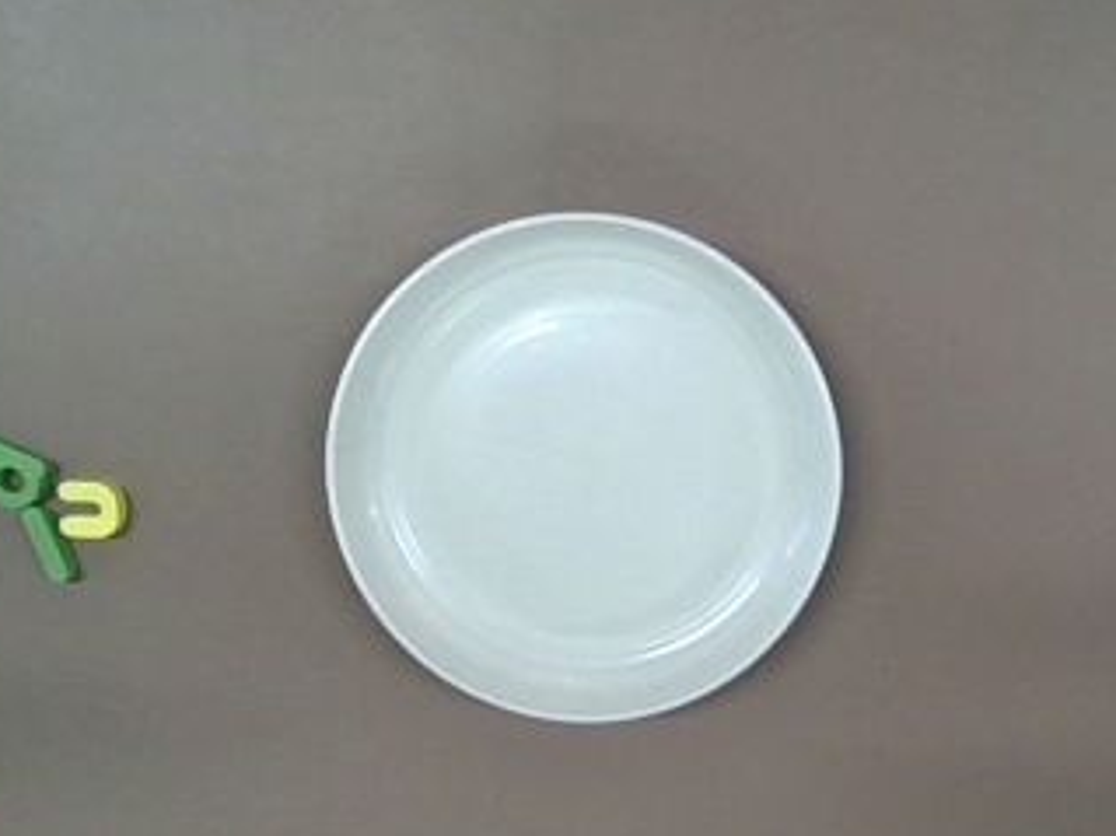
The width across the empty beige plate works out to 200 millimetres.
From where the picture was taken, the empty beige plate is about 543 millimetres away.
